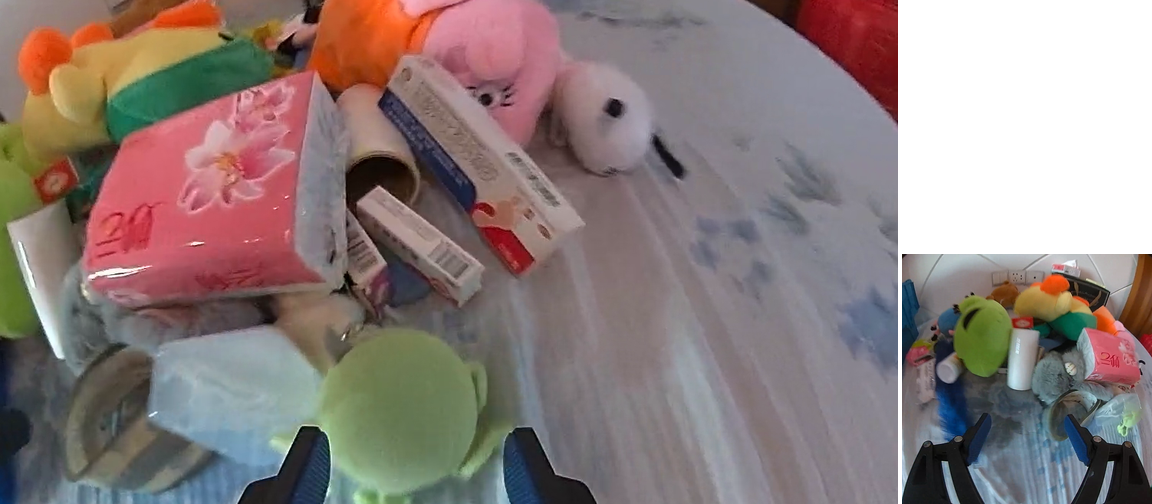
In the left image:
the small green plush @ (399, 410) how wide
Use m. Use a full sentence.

The span of the small green plush @ (399, 410) from edge to edge is 0.060 meters.

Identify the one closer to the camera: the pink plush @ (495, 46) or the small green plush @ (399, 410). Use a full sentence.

Of the pink plush @ (495, 46) and the small green plush @ (399, 410), the shallower in depth is the small green plush.

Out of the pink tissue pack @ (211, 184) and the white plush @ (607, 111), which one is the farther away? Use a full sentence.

Measured from the camera, the farther of the pink tissue pack @ (211, 184) and the white plush @ (607, 111) is the white plush.

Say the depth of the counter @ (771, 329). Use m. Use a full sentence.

Relative to the camera, the counter @ (771, 329) sits at a depth of 0.196 meters.

